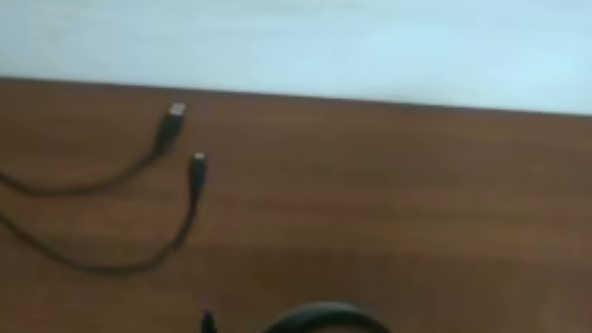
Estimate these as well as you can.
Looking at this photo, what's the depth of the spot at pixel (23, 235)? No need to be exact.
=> around 57 centimeters
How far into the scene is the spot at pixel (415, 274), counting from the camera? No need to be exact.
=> around 61 centimeters
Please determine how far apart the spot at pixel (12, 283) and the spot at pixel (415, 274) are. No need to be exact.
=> around 33 centimeters
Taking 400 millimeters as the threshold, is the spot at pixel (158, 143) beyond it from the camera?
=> yes
